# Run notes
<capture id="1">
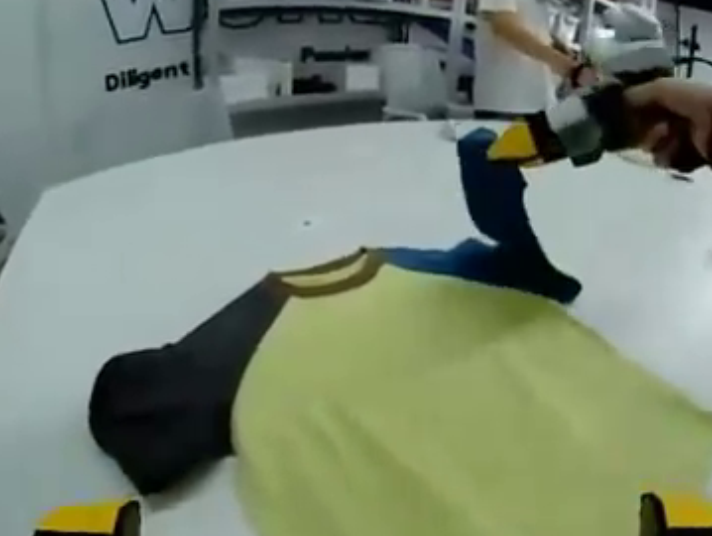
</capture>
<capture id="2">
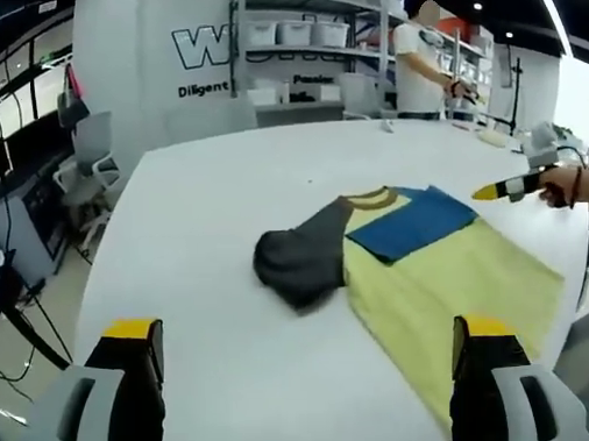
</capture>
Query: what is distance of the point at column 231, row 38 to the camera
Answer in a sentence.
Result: The camera is 197.5 centimeters from the point at column 231, row 38.
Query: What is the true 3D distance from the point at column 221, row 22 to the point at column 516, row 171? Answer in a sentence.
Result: I'd say 274.0 centimeters.
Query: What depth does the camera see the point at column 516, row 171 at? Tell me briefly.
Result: About 64.3 centimeters from the camera.
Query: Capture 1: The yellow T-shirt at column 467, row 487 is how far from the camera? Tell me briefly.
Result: Around 23.9 centimeters.
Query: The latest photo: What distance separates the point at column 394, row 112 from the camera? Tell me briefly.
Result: 195.6 centimeters from the camera.
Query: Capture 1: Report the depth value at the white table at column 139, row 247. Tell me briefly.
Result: Approximately 53.3 centimeters.
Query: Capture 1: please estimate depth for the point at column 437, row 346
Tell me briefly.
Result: Around 35.9 centimeters.
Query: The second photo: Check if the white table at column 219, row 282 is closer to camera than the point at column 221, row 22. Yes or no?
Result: Yes
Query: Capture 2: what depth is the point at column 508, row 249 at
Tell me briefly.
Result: Depth: 32.1 centimeters.
